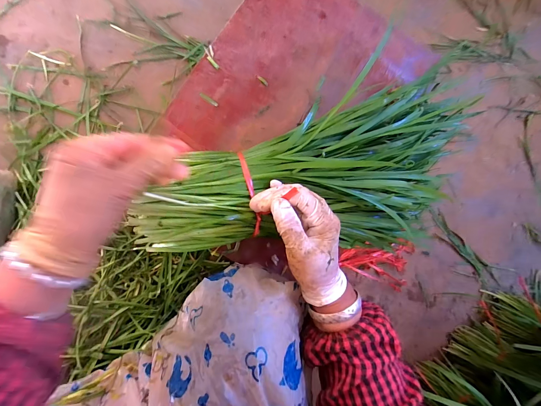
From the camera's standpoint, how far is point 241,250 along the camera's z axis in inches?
15.26

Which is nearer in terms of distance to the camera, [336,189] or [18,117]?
[336,189]

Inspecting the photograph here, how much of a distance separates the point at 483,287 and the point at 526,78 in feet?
2.215

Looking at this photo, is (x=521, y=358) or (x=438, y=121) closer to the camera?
(x=438, y=121)

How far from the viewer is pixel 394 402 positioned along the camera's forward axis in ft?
0.917

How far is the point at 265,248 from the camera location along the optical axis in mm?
388

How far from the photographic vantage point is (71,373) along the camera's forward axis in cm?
48.1

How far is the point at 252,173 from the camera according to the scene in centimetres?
31.9

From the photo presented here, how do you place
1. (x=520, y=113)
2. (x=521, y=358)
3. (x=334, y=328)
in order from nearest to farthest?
1. (x=334, y=328)
2. (x=521, y=358)
3. (x=520, y=113)

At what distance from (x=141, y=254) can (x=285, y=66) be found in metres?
0.501

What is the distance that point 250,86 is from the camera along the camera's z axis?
40.2cm

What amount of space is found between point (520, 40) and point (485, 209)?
55.7 centimetres

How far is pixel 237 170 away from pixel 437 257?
74.7cm

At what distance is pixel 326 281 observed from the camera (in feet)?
0.929

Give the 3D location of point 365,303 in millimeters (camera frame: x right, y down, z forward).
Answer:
(115, 122, 327)

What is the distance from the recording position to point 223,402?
24.7 centimetres

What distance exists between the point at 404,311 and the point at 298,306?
60.6 cm

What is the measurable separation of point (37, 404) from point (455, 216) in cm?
97.9

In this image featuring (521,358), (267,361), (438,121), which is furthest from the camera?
(521,358)

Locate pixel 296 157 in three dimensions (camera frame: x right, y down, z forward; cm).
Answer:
(3.1, -5.4, 32.0)

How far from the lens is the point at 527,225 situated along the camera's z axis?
0.860 meters

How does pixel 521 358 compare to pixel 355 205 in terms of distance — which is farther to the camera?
pixel 521 358

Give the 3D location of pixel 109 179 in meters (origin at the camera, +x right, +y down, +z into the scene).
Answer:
(-0.128, -0.019, 0.214)
